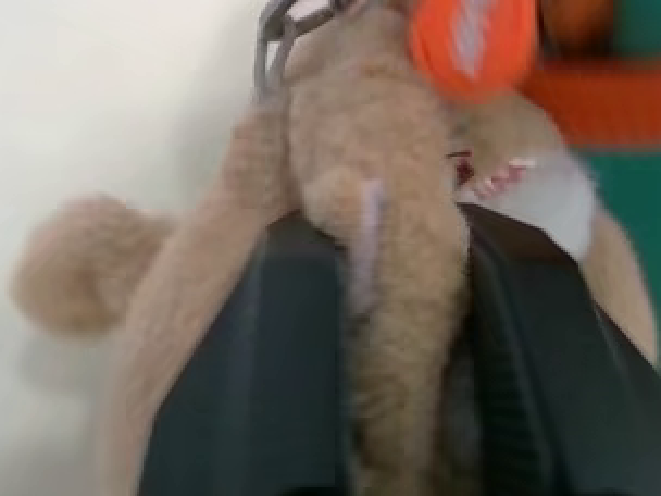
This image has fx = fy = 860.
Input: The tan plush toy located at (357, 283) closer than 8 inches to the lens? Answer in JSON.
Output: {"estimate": true}
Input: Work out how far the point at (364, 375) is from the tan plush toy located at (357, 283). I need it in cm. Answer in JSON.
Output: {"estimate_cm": 0.8}
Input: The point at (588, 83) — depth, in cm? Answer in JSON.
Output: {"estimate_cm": 10.9}
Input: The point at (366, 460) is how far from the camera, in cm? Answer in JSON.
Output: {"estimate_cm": 7.6}
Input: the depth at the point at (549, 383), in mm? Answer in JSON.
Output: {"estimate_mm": 65}
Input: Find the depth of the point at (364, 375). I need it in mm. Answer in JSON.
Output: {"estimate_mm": 77}
